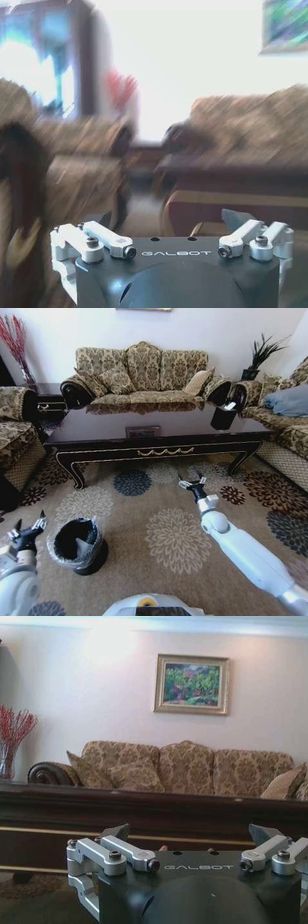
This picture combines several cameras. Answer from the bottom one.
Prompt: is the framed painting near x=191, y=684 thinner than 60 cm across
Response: No.

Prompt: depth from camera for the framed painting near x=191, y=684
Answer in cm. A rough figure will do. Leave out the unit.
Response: 281

